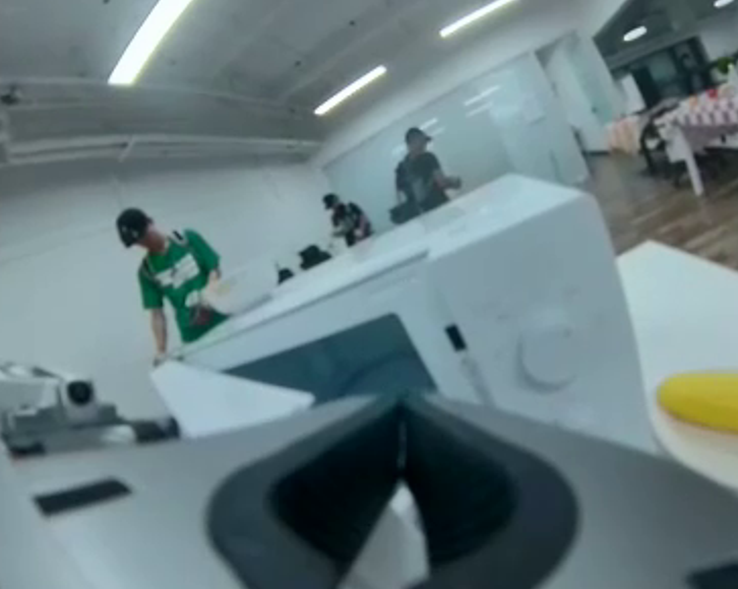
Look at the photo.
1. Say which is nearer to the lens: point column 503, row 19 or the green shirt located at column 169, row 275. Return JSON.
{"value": "green shirt located at column 169, row 275"}
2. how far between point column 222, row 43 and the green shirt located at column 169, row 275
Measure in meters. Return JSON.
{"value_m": 3.19}
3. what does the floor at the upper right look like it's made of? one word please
wood
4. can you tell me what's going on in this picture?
a gripper's view of a white microwave on a table in a bright room, with a few people in caps standing in the background.
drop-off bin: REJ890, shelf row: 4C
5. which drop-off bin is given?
bin REJ890
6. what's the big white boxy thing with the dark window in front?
it looks like a microwave.
